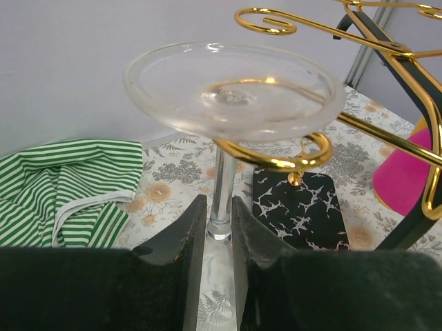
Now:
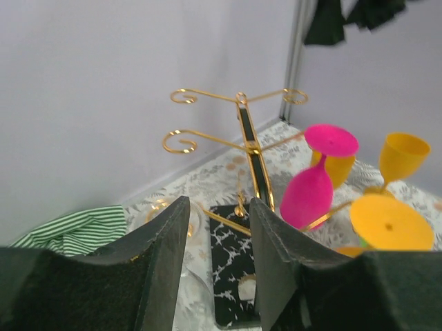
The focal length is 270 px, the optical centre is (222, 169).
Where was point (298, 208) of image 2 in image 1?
[416, 182]
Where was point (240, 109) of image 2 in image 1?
[354, 12]
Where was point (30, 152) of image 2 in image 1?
[24, 32]
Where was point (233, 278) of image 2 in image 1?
hidden
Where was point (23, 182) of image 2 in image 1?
[12, 77]
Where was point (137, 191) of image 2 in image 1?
[163, 132]
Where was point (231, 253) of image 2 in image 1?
[279, 232]
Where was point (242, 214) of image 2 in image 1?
[297, 184]
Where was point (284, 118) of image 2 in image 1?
[351, 85]
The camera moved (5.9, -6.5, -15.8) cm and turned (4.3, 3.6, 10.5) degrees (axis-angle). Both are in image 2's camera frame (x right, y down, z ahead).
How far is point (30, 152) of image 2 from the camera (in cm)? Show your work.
Same point in image 1: (24, 32)
Lens distortion: small
Without the rotation = (24, 32) rotated by (-4.3, -3.6, -10.5) degrees = (-17, 90)
Parallax in y = 90 - 152 = -62 px
Pixels from centre = 90 - 169 = -79 px
Depth = (focal length · move down - pixels from centre · move ahead) / parallax = (270 · (-6.5) - (-79) · (-15.8)) / (-62) = (-1755 - 1248.2) / (-62) = -3003.2 / (-62) = 48.4 cm
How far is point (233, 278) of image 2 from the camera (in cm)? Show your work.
Same point in image 1: hidden, so can't triangulate
Estimated depth ≈ 50.0 cm
